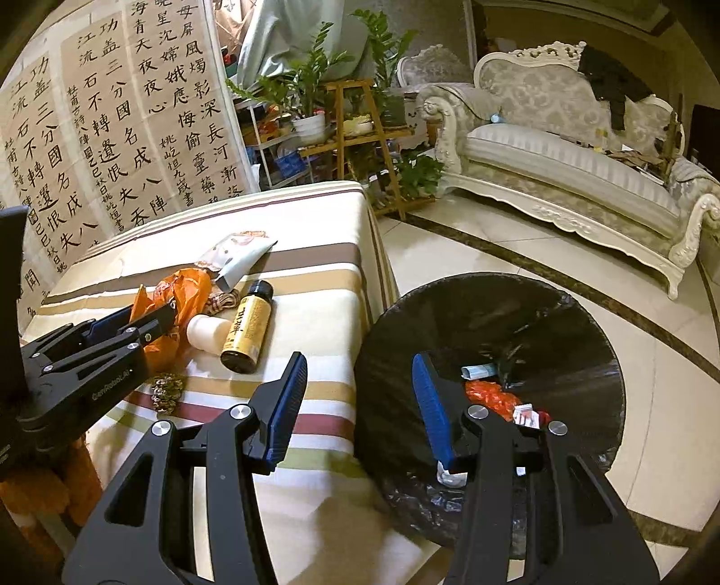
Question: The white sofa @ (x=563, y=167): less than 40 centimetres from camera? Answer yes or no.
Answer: No.

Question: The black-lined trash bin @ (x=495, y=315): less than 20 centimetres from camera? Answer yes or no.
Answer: No.

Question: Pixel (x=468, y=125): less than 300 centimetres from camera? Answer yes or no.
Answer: Yes.

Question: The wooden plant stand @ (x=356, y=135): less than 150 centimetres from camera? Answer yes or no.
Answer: Yes.

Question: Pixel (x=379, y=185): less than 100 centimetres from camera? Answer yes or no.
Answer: No.

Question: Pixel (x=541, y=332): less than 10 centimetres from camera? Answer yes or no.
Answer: No.

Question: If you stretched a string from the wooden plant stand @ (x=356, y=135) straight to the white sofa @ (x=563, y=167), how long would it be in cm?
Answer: 98.5 centimetres.

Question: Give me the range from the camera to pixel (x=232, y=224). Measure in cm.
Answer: 32.7 centimetres.

